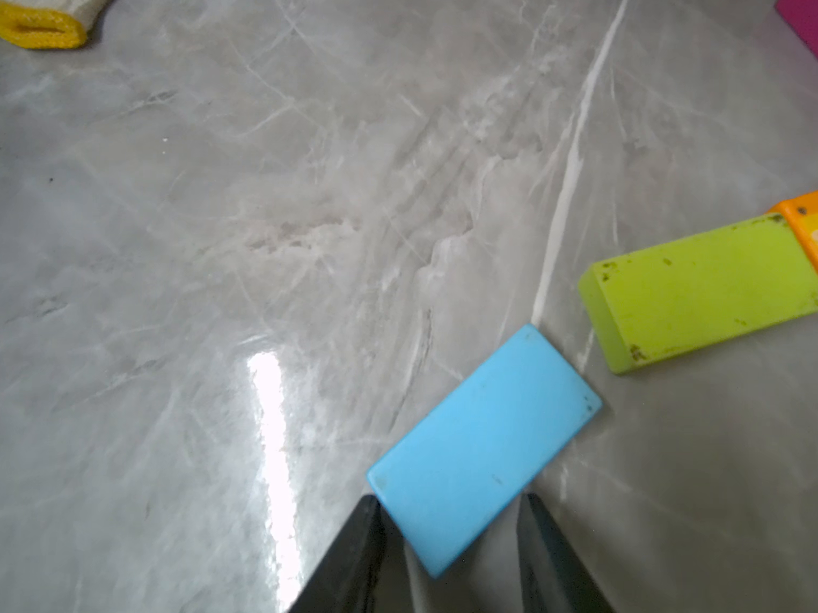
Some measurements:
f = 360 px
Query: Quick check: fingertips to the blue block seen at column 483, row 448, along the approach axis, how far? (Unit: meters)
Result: approx. 0.006 m
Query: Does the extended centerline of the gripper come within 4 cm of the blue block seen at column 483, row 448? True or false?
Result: true
